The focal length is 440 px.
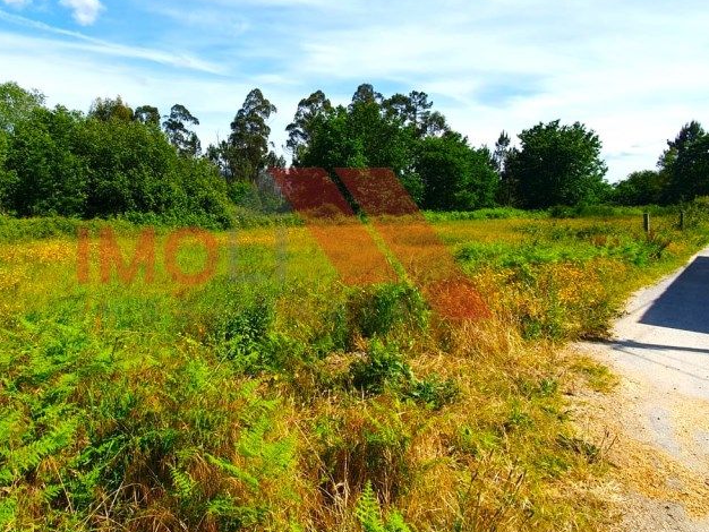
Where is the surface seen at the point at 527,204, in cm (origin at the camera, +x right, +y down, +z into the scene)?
(1741, -664, 4838)

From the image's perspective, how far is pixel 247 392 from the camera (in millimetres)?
3355

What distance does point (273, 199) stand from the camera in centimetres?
2066

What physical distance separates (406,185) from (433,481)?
1401 inches

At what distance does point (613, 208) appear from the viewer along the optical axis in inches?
1603

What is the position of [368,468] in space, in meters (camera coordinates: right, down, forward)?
(0.06, 1.32, 3.07)

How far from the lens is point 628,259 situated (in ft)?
41.9

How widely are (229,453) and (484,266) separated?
7.00m

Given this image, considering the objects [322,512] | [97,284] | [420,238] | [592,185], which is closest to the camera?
[322,512]

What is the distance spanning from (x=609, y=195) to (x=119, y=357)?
59.2 m

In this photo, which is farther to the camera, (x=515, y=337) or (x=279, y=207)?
(x=279, y=207)

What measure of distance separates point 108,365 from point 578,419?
411 cm

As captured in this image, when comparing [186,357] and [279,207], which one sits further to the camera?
[279,207]

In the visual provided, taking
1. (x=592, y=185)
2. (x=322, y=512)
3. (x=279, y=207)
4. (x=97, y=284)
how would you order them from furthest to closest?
(x=592, y=185), (x=279, y=207), (x=97, y=284), (x=322, y=512)

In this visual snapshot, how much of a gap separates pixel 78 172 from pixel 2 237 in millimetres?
7533

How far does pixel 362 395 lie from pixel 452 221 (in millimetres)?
29786

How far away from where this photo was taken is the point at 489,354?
563 centimetres

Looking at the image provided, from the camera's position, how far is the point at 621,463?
378 centimetres

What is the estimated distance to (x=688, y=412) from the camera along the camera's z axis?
15.6ft

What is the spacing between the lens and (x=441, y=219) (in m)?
33.8

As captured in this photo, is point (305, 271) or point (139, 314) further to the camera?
point (305, 271)

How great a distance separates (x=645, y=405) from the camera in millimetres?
4866

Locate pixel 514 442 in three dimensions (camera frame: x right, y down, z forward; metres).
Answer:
(1.23, 1.38, 3.81)
